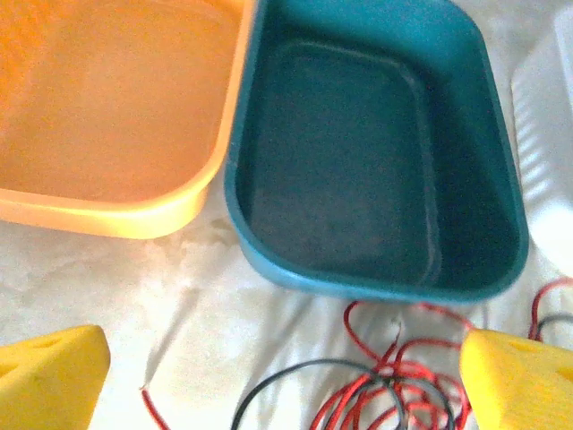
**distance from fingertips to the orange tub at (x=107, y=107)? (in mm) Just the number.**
225

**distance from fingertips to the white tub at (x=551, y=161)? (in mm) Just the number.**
261

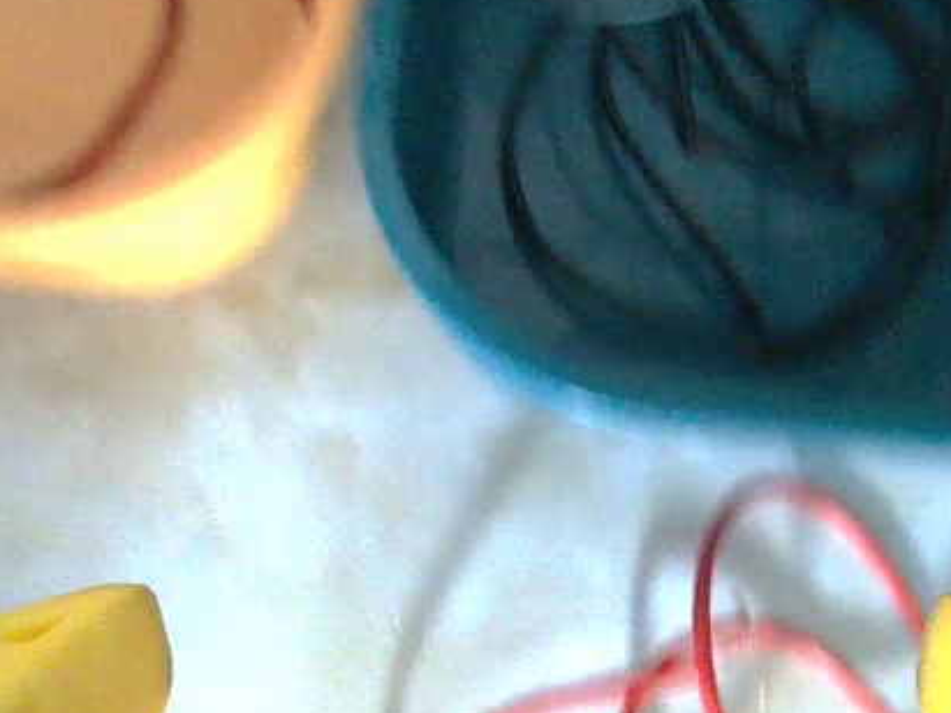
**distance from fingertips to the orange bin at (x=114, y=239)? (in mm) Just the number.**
82

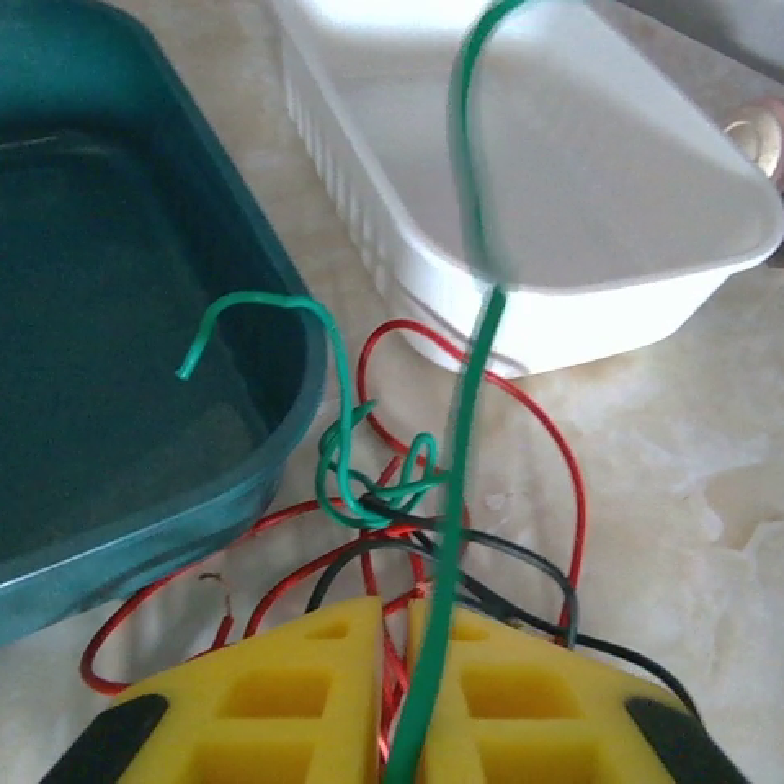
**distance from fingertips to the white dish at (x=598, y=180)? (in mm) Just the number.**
309

